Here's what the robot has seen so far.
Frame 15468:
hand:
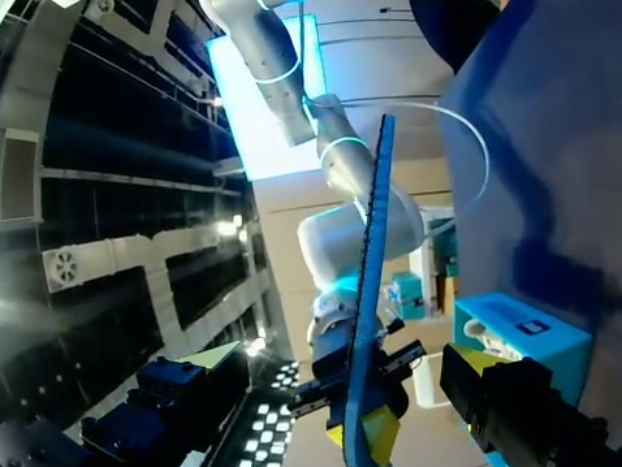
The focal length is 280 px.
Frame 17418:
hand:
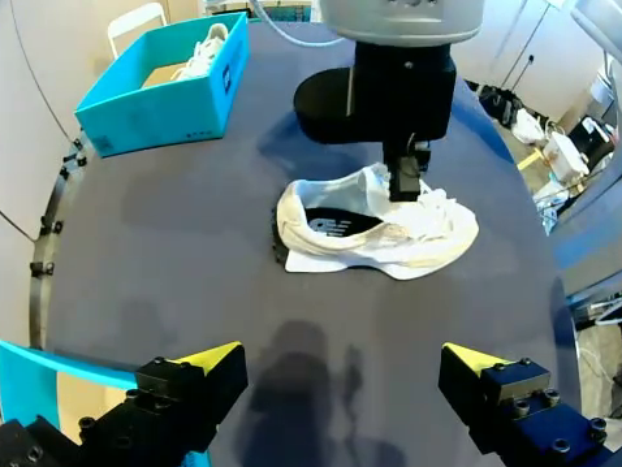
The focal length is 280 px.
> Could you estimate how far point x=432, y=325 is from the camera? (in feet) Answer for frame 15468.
8.1
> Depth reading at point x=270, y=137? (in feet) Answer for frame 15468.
5.6
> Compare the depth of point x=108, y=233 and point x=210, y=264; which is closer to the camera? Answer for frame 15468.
point x=108, y=233
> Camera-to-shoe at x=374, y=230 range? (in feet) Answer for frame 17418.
0.9
